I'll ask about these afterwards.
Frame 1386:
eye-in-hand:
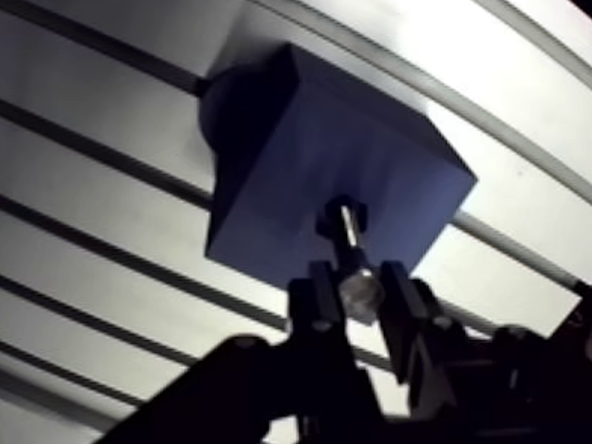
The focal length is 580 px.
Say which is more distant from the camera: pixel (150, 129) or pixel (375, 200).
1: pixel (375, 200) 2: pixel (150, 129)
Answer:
2
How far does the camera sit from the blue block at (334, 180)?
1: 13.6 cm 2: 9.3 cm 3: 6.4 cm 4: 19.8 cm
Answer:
4
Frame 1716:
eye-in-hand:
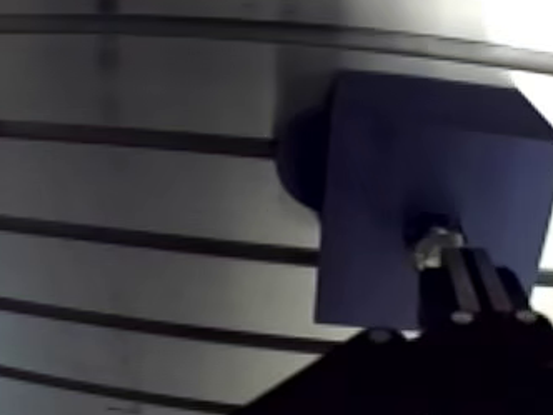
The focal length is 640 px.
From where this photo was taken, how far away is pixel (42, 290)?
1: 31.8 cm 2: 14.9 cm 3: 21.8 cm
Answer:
1
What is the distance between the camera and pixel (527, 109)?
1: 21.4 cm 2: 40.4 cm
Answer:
1
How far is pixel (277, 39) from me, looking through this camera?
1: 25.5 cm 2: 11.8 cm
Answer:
1
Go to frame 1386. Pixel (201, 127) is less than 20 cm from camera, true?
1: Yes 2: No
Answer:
2
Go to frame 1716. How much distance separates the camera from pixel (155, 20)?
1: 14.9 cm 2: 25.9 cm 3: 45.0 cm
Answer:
2
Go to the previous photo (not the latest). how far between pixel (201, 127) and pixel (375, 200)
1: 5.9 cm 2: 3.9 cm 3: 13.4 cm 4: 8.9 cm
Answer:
4
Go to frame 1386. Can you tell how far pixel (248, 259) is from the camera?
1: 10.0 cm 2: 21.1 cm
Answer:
2
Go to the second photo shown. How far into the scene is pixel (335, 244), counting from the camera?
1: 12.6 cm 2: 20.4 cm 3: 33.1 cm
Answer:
2
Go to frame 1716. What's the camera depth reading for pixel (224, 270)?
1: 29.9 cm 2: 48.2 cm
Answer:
1
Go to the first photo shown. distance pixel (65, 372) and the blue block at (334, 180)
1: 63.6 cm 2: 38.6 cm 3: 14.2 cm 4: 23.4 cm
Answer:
4
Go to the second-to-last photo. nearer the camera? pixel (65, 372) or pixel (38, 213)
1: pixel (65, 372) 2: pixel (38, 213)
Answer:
2
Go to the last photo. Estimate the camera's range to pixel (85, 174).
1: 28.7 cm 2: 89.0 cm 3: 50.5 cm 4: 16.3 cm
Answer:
1
